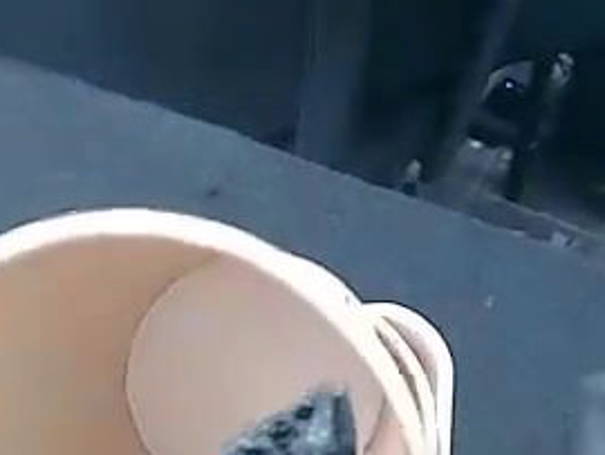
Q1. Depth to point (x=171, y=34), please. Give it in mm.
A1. 702 mm

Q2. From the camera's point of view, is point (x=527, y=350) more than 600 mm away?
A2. no

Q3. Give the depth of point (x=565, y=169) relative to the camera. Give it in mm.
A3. 1366 mm

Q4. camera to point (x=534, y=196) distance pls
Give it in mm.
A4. 1341 mm

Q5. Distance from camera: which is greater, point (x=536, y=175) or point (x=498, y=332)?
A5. point (x=536, y=175)

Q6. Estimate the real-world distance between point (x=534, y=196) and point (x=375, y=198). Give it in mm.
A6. 947 mm

